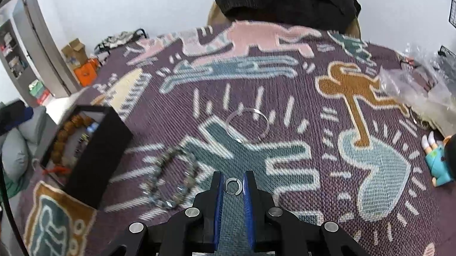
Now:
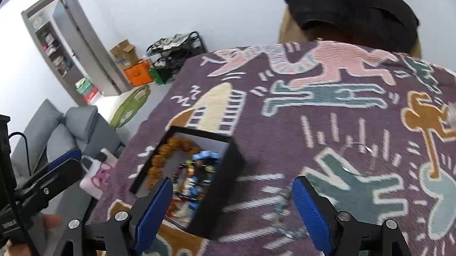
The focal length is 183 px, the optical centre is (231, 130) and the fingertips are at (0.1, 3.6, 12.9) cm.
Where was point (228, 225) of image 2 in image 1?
[113, 195]
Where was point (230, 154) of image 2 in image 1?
[109, 125]
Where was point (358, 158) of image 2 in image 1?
[248, 125]
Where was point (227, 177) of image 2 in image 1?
[108, 147]
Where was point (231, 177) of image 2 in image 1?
[116, 148]
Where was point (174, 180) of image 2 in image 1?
[75, 154]
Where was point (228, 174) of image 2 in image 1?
[109, 144]
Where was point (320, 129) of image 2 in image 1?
[211, 99]
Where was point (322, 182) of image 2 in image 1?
[200, 150]
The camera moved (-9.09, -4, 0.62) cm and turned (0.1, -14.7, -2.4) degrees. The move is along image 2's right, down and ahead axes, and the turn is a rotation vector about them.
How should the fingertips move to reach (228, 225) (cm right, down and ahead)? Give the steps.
In image 1: (113, 195)
Lens distortion: too large to triangulate
Estimated depth ≈ 19.5 cm
Right of the camera ≈ -0.3 cm
Down from the camera ≈ 11.1 cm
From the fingertips = (right, down, depth) - fingertips = (-0.3, 11.1, 19.5) - (0.1, 3.6, 12.9) = (-0.4, 7.5, 6.6) cm
Would closing now pinch that exact spot? no
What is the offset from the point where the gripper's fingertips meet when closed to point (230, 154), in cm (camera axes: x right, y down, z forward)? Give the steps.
In image 1: (109, 125)
Lens distortion: too large to triangulate
Estimated depth ≈ 20.3 cm
Right of the camera = (x - centre x) · depth / focal length = (230 - 231) · 20.3 / 183 = -0.1 cm
Down from the camera = (y - centre y) · depth / focal length = (154 - 130) · 20.3 / 183 = 2.7 cm
From the fingertips = (right, down, depth) - fingertips = (-0.1, 2.7, 20.3) - (0.1, 3.6, 12.9) = (-0.2, -0.9, 7.4) cm
Would closing now pinch that exact spot? no
